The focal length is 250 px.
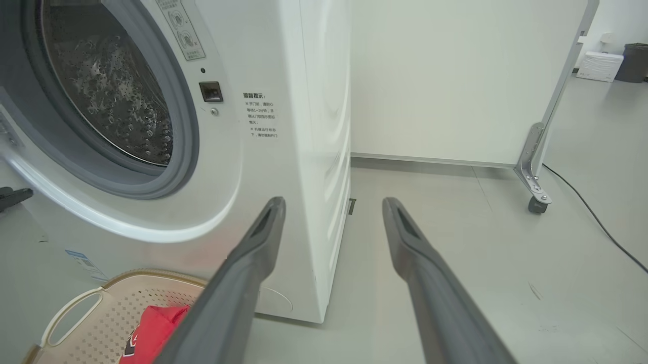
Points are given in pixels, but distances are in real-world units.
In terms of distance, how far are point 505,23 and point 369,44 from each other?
350 millimetres

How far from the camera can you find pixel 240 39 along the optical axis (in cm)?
20.3

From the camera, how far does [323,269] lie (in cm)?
44.2

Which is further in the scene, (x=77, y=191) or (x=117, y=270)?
(x=117, y=270)

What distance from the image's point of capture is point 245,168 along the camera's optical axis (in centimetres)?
27.9

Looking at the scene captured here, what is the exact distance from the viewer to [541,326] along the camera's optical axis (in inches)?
18.33

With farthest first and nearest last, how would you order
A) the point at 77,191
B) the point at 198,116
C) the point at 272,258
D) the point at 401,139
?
the point at 401,139
the point at 77,191
the point at 198,116
the point at 272,258

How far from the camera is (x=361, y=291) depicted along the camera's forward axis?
1.830 feet

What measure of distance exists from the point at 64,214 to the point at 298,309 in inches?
17.34

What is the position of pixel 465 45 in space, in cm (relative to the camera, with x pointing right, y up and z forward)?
(38.4, 42.8, 66.0)

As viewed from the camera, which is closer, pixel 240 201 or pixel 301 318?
pixel 240 201

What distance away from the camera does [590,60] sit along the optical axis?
2.086 m

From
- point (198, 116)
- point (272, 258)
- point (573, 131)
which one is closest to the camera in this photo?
point (272, 258)

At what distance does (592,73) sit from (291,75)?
330.3cm

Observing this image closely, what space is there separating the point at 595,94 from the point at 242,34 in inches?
103.30

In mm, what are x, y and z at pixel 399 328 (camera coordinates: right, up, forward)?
(149, -249, 486)

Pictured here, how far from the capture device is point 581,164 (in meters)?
0.931

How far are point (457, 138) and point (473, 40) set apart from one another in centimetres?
27.9

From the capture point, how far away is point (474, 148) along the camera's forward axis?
2.658ft

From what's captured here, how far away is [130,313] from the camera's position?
462mm

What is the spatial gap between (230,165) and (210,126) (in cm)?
4.9

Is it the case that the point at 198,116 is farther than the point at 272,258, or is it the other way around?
the point at 198,116

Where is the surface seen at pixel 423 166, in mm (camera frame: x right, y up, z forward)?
(393, 144, 980)
